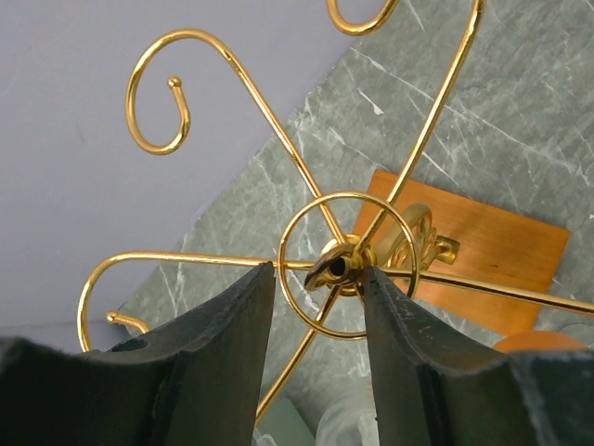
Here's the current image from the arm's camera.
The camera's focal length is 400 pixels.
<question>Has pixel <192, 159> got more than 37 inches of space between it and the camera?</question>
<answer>No</answer>
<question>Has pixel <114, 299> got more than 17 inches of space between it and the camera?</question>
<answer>Yes</answer>
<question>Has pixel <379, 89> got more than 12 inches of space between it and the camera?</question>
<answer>Yes</answer>
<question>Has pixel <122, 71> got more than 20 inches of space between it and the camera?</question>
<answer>No</answer>
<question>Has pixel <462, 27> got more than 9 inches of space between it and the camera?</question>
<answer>Yes</answer>
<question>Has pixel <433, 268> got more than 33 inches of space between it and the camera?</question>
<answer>No</answer>
